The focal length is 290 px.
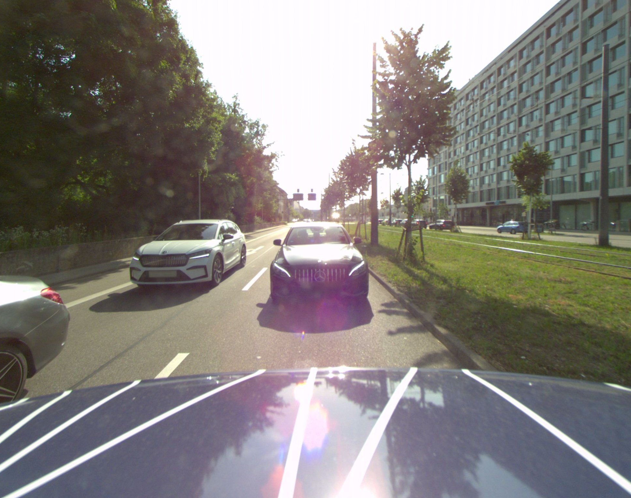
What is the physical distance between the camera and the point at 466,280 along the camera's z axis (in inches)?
292

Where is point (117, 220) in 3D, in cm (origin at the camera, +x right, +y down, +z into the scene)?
(-868, -127, 1287)

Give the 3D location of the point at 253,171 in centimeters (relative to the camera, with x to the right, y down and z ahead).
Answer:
(-590, -747, 2773)

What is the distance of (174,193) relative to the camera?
18779 mm

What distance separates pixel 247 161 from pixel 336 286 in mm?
25125

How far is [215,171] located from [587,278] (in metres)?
25.3

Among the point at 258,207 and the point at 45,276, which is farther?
the point at 258,207

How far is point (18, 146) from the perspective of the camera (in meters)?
8.28

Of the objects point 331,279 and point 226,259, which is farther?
point 226,259

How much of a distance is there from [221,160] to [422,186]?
2665 centimetres

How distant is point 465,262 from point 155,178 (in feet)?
56.7

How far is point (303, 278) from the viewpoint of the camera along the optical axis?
16.2ft

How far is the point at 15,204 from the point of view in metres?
8.78

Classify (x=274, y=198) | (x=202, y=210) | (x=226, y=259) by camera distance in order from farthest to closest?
1. (x=274, y=198)
2. (x=202, y=210)
3. (x=226, y=259)

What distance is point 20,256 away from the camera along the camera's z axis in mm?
7554

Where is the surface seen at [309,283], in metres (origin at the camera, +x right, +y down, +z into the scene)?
(-0.10, 0.55, 4.86)

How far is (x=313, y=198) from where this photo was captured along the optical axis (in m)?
63.5

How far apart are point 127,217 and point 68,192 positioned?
1298 cm

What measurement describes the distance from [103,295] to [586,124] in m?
52.0

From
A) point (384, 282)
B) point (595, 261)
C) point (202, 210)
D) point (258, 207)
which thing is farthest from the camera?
point (258, 207)

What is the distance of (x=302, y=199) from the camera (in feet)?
210

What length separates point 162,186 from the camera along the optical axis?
16827 mm

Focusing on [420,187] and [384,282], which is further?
[420,187]
